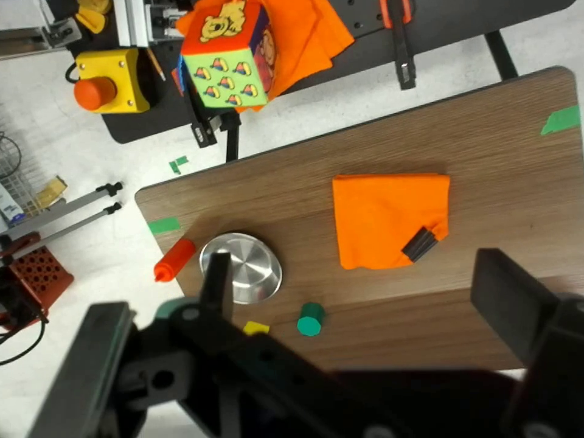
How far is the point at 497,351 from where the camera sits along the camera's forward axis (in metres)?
0.723

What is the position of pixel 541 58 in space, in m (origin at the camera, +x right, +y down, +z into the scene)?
(0.603, -0.388, 1.105)

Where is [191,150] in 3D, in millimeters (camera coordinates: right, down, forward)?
(-327, -224, 1448)

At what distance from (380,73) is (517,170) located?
70.3 centimetres

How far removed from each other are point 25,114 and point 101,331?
1710mm

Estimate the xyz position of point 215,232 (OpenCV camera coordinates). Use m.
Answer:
(-0.124, 0.022, 0.722)

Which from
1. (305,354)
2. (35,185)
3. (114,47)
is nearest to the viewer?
(114,47)

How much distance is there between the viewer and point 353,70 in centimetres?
54.7

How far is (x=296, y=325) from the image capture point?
0.783m

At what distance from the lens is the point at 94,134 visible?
1495mm

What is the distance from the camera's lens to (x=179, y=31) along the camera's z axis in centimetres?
52.1

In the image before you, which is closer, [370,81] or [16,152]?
[370,81]

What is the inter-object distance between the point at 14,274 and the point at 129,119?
1.290 metres

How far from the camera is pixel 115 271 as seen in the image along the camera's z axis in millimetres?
1769

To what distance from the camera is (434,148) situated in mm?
588

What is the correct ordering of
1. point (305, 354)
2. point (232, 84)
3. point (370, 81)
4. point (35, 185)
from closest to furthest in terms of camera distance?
point (232, 84)
point (305, 354)
point (370, 81)
point (35, 185)

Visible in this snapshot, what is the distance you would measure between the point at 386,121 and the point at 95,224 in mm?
1407

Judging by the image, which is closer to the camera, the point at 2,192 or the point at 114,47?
the point at 114,47

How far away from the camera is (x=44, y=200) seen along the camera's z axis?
1.639 metres

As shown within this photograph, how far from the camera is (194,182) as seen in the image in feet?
2.252

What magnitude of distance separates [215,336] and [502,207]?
588 mm

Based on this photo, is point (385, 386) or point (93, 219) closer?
point (385, 386)

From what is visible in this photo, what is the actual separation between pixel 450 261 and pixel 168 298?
1355 millimetres
